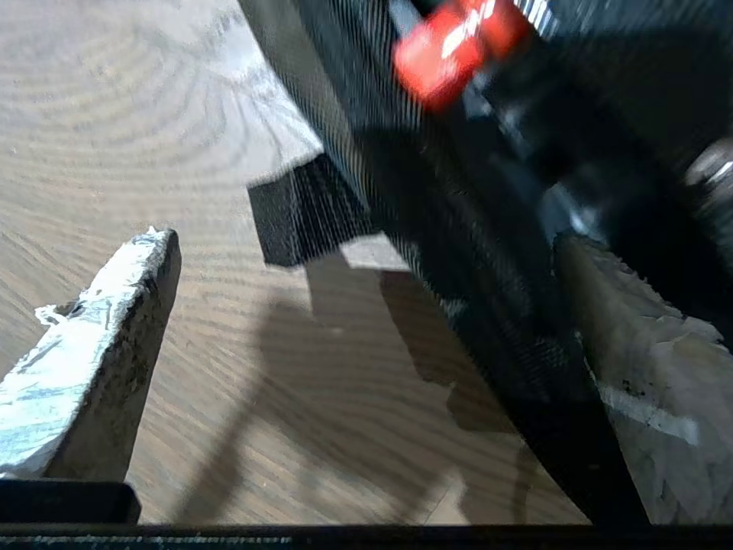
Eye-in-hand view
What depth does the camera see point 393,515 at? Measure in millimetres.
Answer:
283 millimetres
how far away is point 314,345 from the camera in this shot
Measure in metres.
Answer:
0.271 metres
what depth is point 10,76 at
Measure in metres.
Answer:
0.271 metres
